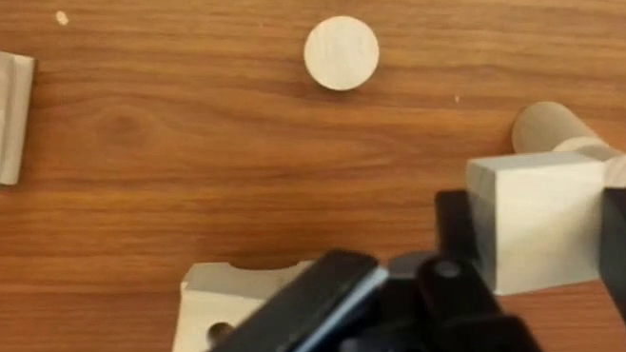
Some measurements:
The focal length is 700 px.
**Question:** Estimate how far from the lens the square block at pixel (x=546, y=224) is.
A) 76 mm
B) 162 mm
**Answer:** B

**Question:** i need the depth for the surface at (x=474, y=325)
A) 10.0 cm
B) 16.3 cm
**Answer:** A

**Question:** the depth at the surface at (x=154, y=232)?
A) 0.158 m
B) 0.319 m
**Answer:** B

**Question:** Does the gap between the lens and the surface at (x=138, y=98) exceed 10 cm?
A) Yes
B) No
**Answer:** A

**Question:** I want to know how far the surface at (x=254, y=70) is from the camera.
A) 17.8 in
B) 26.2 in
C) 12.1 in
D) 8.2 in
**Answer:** C

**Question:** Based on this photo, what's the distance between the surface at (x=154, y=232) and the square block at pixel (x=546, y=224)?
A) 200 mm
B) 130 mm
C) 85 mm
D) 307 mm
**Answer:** A

